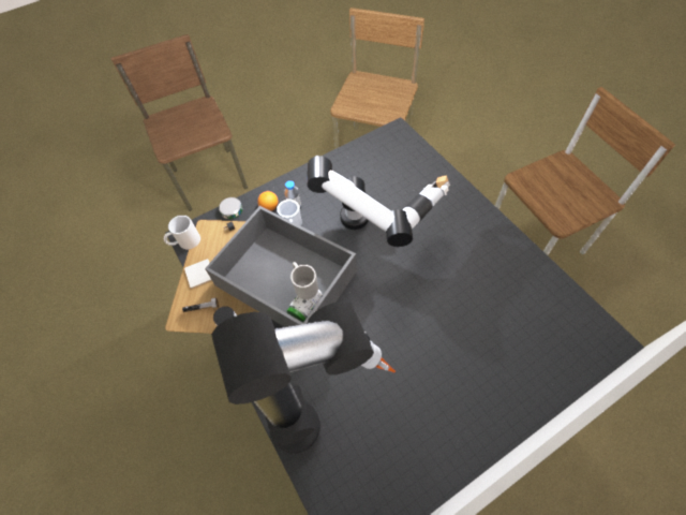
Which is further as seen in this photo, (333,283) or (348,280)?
(348,280)

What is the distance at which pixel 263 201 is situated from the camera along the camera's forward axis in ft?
5.432

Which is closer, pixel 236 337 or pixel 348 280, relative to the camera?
pixel 236 337

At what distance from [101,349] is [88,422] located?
377mm

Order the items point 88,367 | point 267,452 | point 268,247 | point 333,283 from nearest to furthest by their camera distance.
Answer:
point 333,283
point 268,247
point 267,452
point 88,367

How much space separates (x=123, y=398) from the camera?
2.218 metres

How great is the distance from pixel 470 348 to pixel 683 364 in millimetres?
1525

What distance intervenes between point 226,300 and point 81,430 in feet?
4.208

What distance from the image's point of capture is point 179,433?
6.942 feet

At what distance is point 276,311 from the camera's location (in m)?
1.363

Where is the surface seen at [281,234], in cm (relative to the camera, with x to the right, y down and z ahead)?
(-22.9, -8.6, 163.6)

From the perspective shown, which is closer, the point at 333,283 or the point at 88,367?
the point at 333,283

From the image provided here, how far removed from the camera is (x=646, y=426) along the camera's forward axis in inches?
80.14

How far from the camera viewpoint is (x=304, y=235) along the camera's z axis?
1.531 m

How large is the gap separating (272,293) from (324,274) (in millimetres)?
190

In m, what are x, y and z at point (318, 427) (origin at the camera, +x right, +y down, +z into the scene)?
(-0.069, 0.485, 1.255)

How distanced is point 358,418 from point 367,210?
633mm

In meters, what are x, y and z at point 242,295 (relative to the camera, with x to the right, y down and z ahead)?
(-0.328, 0.124, 1.438)

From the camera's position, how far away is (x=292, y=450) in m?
1.224

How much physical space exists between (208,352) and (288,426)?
137.1cm

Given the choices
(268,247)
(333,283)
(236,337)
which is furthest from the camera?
(268,247)

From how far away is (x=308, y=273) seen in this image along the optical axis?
1408 mm

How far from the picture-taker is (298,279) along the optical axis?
142.8cm
